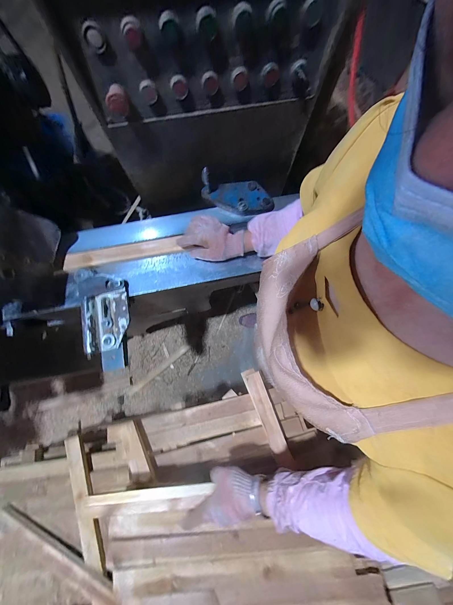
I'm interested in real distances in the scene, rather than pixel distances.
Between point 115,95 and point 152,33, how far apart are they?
0.348ft

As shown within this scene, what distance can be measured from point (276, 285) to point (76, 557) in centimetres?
87.2

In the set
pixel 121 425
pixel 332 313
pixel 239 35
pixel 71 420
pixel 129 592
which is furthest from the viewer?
pixel 71 420

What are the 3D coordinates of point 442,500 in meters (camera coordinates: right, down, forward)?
(0.160, 0.146, 0.166)

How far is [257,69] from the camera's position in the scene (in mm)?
401

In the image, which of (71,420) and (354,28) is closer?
(354,28)

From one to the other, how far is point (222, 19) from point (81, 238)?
529mm

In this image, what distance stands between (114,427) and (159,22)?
2.734 ft

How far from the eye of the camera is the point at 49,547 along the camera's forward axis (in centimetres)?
59.9

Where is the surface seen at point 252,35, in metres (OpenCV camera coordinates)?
(0.041, -0.425, 0.359)

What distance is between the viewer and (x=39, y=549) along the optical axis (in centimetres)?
59.8

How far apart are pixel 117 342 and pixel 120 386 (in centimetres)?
83.1

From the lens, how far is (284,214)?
1.655 feet

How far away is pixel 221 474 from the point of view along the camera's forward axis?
449mm

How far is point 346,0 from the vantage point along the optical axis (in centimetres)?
33.6

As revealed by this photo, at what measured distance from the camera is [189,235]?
22.71 inches

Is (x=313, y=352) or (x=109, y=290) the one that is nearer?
(x=313, y=352)

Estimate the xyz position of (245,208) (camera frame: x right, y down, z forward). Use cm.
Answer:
(5.0, -25.2, 60.6)

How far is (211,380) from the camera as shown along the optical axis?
4.300ft

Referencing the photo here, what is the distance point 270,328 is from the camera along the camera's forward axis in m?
0.31

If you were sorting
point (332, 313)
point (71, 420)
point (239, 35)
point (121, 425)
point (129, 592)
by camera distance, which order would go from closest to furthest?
point (332, 313) → point (239, 35) → point (129, 592) → point (121, 425) → point (71, 420)

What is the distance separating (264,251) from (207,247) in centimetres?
14.9

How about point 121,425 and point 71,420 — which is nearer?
point 121,425
